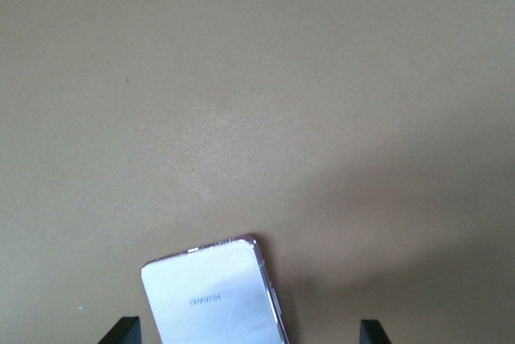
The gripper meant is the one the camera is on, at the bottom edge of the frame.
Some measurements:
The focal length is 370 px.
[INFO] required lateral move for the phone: Left
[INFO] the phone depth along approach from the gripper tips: 5.3 centimetres
